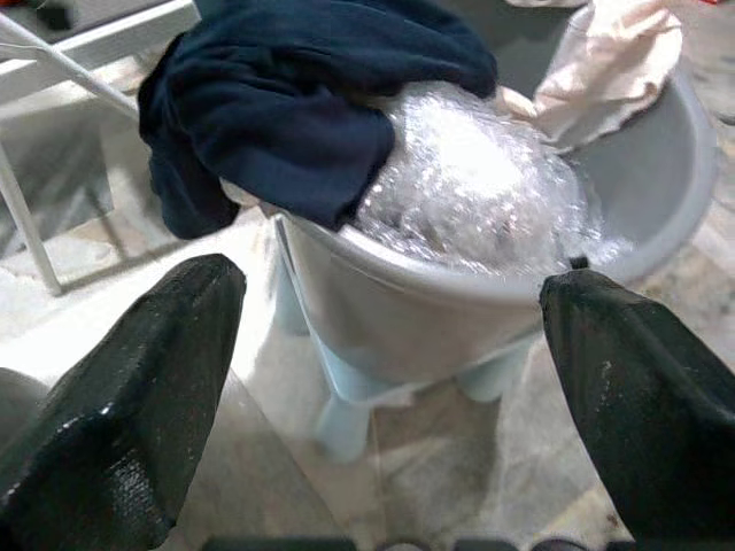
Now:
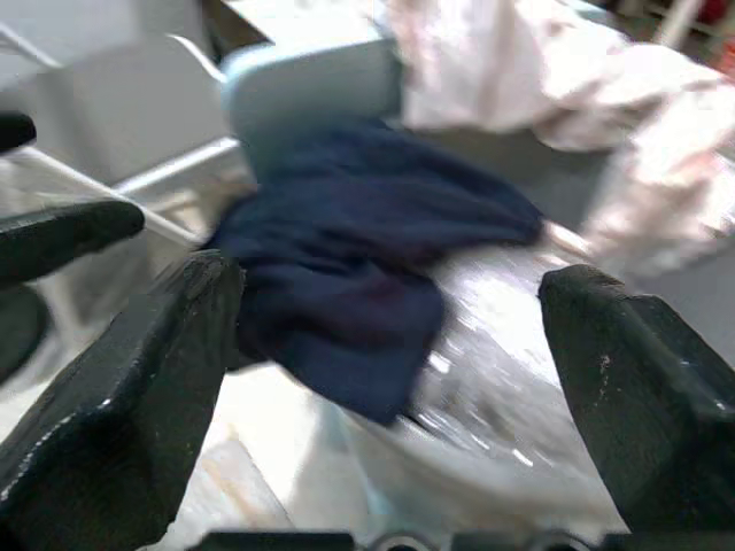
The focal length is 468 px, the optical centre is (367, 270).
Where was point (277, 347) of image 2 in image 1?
[225, 161]
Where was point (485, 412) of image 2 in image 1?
[425, 229]
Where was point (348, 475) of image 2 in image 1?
[304, 357]
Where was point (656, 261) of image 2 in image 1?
[599, 124]
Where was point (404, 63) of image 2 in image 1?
out of view
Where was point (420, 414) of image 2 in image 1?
[366, 228]
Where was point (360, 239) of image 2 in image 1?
[310, 62]
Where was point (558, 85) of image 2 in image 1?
out of view
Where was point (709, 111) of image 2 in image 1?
out of view
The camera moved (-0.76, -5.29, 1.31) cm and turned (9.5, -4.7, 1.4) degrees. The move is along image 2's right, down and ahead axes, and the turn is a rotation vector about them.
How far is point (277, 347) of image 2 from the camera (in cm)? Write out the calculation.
In image 1: (225, 161)
Lens distortion: small
Without the rotation = (225, 161) rotated by (-9.5, 4.7, -1.4) degrees = (267, 245)
Parallax in y = 245 - 347 = -102 px
Pixels from centre = 245 - 270 = -25 px
Depth = (focal length × move down - pixels from centre × move ahead) / parallax = (468 × (-5.29) - (-25) × 1.31) / (-102) = (-2475.72 - (-32.75)) / (-102) = -2442.97 / (-102) = 24.0 cm
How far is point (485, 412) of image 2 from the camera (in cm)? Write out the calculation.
In image 1: (425, 229)
Lens distortion: small
Without the rotation = (425, 229) rotated by (-9.5, 4.7, -1.4) degrees = (464, 305)
Parallax in y = 305 - 412 = -107 px
Pixels from centre = 305 - 270 = 35 px
Depth = (focal length × move down - pixels from centre × move ahead) / parallax = (468 × (-5.29) - 35 × 1.31) / (-107) = (-2475.72 - 45.85) / (-107) = -2521.57 / (-107) = 23.6 cm
